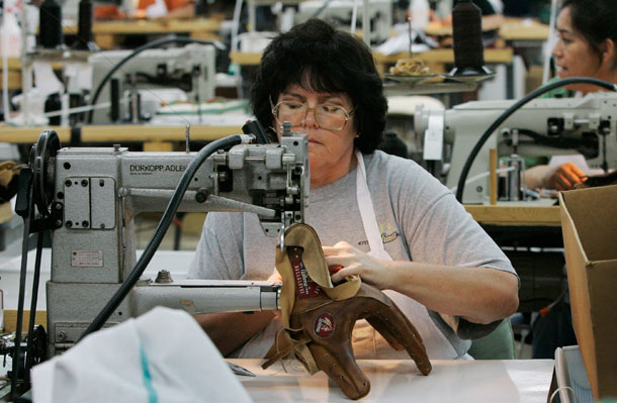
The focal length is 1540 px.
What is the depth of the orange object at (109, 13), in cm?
843.6
